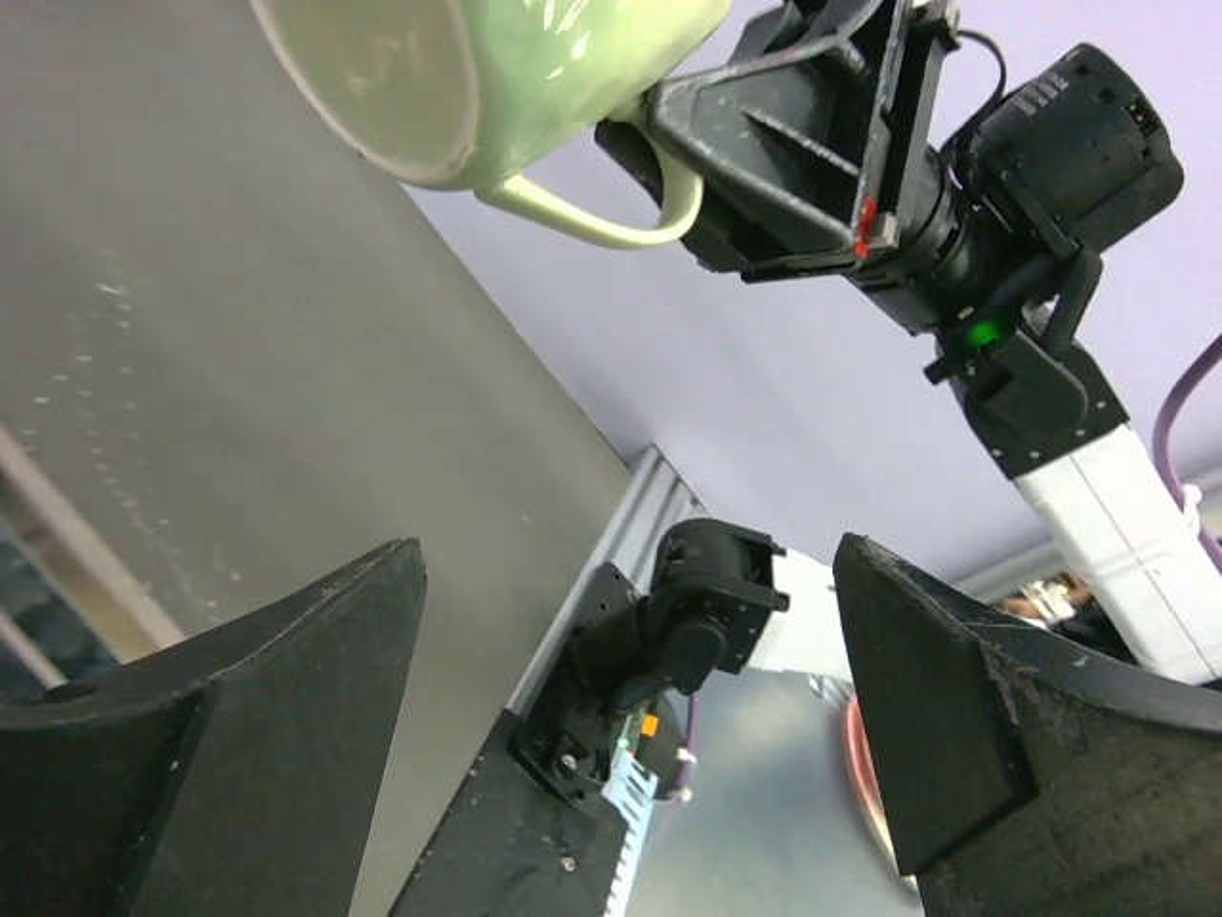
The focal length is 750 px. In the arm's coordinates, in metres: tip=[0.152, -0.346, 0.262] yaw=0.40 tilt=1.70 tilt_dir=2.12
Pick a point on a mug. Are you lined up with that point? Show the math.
Mug: at (451, 94)
Going straight down, the gripper lands at: (101, 893)
Error right in the image ≈ -0.078 m (measured in the arm's xy plane; from this camera angle, the point appears right of the landing spot)
Error up in the image ≈ 0.059 m
Image right, in the arm's axes = (cos(yaw), sin(yaw)) = (cos(0.40), sin(0.40)) = (0.921, 0.389)
Image up, in the arm's axes = (-sin(yaw), cos(yaw)) = (-0.389, 0.921)
Move = error right · image right + error up · image up = -0.078 · (0.921, 0.389) + 0.059 · (-0.389, 0.921) = (-0.095, 0.024) m
New position = tip + move = (0.152, -0.346) + (-0.095, 0.024) = (0.057, -0.322) m
Distance to move = √((-0.095)² + 0.024²) = 0.098 m
Lined up (within 0.02 m)? 0.098 ≥ 0.02, so no
